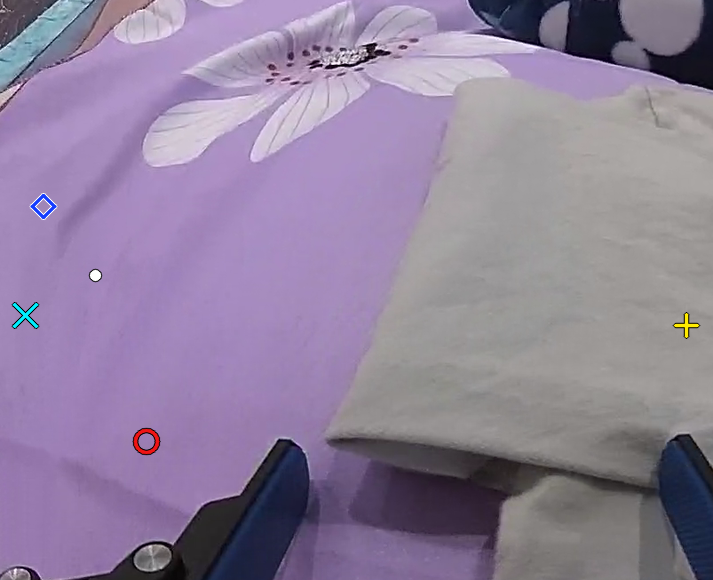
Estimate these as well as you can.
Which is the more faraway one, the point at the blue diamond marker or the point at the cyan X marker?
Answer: point at the blue diamond marker
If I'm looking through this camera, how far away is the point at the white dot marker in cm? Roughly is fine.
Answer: 20
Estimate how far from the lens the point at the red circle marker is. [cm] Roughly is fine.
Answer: 13
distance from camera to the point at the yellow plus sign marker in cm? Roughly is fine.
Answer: 13
